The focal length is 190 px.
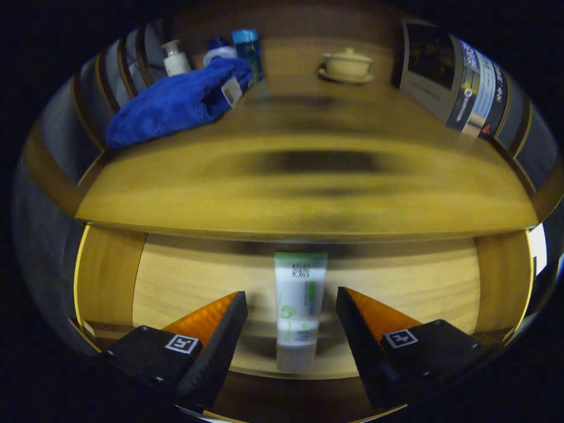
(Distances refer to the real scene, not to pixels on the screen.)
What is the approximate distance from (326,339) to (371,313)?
3.32 inches

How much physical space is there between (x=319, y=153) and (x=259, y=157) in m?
0.04

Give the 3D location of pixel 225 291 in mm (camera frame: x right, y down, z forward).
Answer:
(-59, 93, 176)

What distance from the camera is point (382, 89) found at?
21.9cm

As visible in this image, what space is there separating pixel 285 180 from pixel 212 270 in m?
0.14

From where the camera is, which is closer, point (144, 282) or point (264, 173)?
point (264, 173)

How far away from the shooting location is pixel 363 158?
0.401 feet

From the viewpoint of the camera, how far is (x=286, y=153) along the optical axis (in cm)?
13.2

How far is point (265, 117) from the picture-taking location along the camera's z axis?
6.64 inches

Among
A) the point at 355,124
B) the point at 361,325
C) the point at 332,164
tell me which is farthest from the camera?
the point at 355,124

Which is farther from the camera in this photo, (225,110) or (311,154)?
(225,110)

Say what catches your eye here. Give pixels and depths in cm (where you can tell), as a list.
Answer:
- saucer [346, 78]
- tube [298, 305]
- countertop [308, 194]: 11.0 cm
- blue cloth [176, 106]
- open drawer [408, 282]

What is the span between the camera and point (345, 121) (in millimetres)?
151

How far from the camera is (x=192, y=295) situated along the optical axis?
17.5 centimetres

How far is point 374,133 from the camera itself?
13.9 cm

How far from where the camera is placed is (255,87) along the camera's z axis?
0.24 m

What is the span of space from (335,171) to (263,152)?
0.179ft

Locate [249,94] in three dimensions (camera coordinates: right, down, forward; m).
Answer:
(-0.048, -0.192, 0.224)
